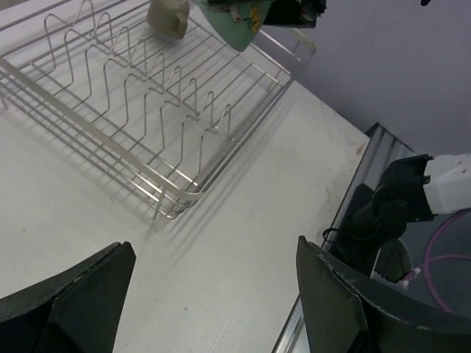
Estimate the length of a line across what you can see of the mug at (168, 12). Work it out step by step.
True size ≈ 6.5 cm
Opposite edges: (148, 9), (187, 16)
Apparent size = √((187 − 148)² + (16 − 9)²) = 40 px
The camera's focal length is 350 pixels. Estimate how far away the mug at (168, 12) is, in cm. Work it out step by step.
Depth = focal length × true size ÷ apparent size = 350 × 6.5 ÷ 40 = 56.9 cm
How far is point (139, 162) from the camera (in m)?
0.351
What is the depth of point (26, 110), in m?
0.446
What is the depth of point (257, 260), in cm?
47.7
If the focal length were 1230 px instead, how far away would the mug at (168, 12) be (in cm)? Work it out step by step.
Depth = focal length × true size ÷ apparent size = 1230 × 6.5 ÷ 40 = 199.9 cm
